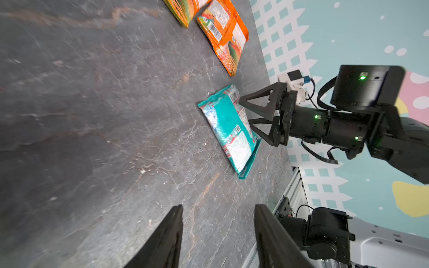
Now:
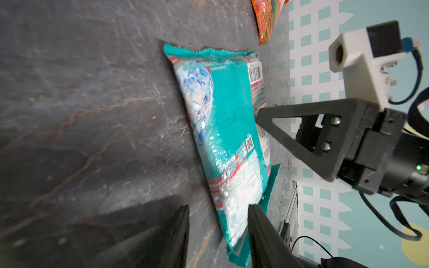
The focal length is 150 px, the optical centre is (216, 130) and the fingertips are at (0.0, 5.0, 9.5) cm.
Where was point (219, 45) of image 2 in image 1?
[199, 93]
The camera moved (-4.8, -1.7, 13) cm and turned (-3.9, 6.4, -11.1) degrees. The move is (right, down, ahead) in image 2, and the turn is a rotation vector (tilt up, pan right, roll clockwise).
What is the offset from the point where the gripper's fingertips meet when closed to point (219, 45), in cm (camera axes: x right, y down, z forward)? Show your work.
Same point in image 1: (199, 93)
Lens distortion: small
Corrected for the turn = (199, 93) rotated by (3.9, -6.4, 11.1) degrees = (190, 77)
Shift in y = 77 − 45 = 32 px
Pixels from centre = 77 − 130 = -53 px
Depth = (focal length × move down − pixels from centre × move ahead) ÷ shift = (150 × (-1.7) − (-53) × 13) ÷ 32 = (-255 − (-689)) ÷ 32 = 434 ÷ 32 = 13.6 cm
Right of the camera ≈ 0.3 cm
Down from the camera ≈ -7.2 cm
Offset = (right, down, depth) − fingertips = (0.3, -7.2, 13.6) − (0.0, 5.0, 9.5) = (0.3, -12.2, 4.1) cm
Would closing now pinch that exact spot? no
